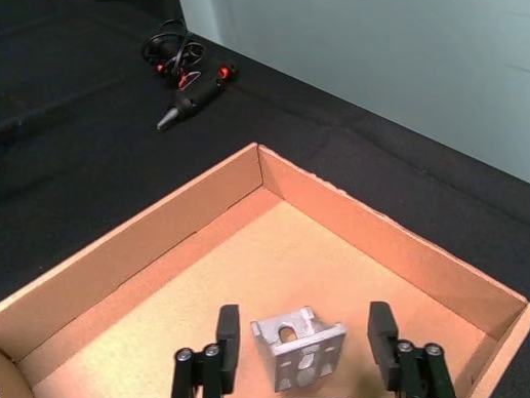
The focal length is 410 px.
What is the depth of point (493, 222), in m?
0.277
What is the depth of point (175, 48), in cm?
44.3
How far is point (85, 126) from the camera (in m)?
0.411
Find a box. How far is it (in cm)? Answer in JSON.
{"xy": [257, 234], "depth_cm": 28.5}
